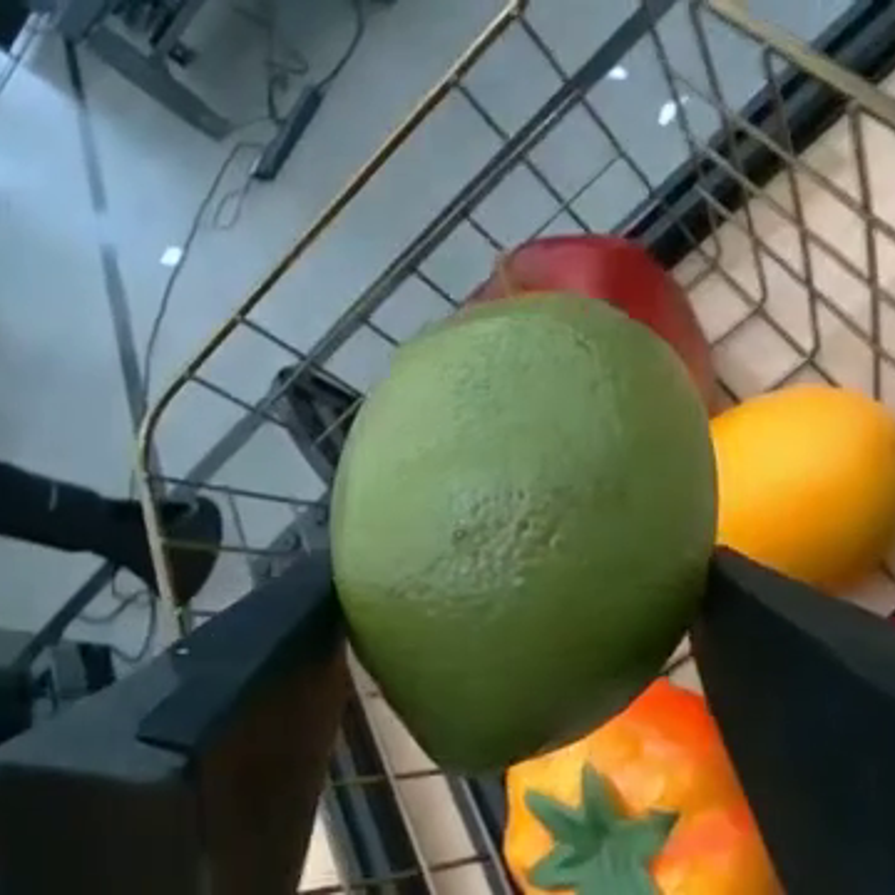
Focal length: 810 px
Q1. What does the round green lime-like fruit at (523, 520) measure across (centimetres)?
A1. 4.5 cm

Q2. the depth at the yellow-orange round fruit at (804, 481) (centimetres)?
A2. 21.4 cm

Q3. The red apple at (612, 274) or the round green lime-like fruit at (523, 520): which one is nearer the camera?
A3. the round green lime-like fruit

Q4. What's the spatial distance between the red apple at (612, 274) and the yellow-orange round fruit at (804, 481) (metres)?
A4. 0.080 m

